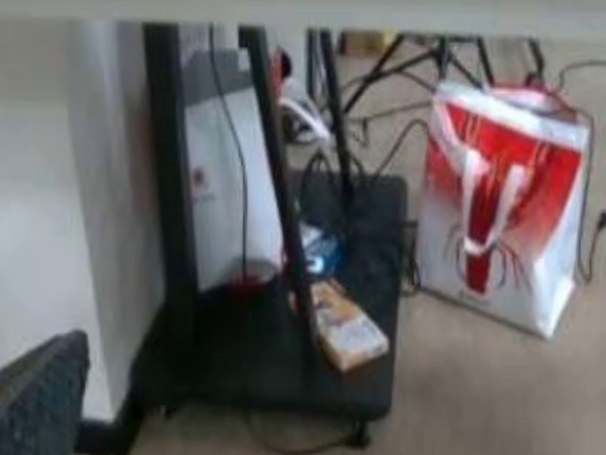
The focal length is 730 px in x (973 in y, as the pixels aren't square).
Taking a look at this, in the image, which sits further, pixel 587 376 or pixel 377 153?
pixel 377 153

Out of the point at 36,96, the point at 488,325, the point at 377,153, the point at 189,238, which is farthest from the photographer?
the point at 377,153

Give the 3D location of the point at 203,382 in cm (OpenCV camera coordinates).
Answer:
(-15.7, 18.5, 113.8)

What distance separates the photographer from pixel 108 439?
44.10 inches

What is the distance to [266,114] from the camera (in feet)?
3.436

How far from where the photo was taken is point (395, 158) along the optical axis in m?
1.919

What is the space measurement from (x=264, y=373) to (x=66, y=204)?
0.362 meters

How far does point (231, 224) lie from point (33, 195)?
326 mm

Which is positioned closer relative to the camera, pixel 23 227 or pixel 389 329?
pixel 23 227

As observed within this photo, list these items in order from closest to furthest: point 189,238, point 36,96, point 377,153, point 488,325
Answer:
point 36,96 < point 189,238 < point 488,325 < point 377,153

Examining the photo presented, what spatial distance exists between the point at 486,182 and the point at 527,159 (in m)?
0.077

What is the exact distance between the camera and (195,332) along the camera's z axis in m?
1.182

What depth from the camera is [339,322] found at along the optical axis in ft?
3.978

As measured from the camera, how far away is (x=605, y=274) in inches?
60.30

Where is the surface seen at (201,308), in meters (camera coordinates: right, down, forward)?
(-0.179, 0.111, 1.289)

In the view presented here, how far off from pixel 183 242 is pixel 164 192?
6.6cm

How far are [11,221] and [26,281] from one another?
0.072m

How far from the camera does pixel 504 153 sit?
4.276 ft

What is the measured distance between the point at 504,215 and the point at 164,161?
2.004 feet

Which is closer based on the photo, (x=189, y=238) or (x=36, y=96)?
(x=36, y=96)

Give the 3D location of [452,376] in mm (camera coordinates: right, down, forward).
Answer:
(264, 199, 1269)

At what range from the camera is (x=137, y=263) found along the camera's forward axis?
46.56 inches

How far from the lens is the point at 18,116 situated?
3.163 ft
